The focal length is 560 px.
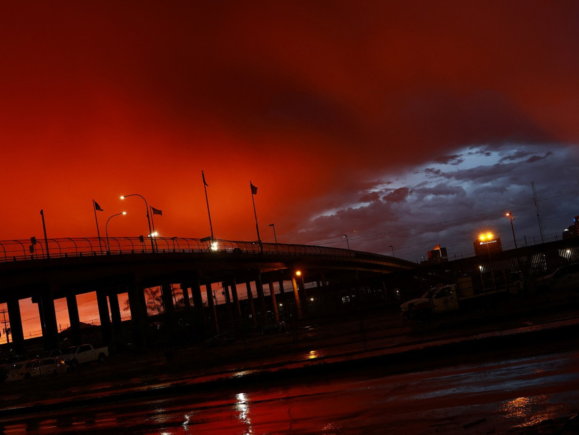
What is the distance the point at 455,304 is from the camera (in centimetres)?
3259

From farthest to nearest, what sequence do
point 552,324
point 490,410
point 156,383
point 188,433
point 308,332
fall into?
point 308,332, point 156,383, point 552,324, point 188,433, point 490,410

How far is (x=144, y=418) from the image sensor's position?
47.7 ft

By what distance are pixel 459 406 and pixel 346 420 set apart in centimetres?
200

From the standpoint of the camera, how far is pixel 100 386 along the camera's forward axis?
25041 mm

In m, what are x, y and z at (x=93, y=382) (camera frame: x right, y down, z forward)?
(-9.94, 8.40, 28.49)

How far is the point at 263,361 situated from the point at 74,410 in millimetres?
8402

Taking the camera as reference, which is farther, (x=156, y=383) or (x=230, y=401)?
(x=156, y=383)

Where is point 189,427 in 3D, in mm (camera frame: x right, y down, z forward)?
(-2142, 4510, 12013)

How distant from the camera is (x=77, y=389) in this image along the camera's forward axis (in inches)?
1016

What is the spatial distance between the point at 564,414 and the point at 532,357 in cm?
630

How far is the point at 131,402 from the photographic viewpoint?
19.0 m

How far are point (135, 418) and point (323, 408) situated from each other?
5.82 meters

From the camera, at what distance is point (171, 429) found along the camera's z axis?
12.1 m

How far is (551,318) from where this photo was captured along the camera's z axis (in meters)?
22.3

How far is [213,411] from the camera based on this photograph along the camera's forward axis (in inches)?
541

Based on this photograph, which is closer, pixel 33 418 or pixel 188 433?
pixel 188 433

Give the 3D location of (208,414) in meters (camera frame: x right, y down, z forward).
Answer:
(-1.95, 4.71, 13.36)

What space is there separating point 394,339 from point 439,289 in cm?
1005

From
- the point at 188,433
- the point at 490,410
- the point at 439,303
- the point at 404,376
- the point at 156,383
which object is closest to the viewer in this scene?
the point at 490,410

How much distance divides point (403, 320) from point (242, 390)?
22456 mm

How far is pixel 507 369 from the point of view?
12512 millimetres

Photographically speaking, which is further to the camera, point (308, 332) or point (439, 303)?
point (308, 332)
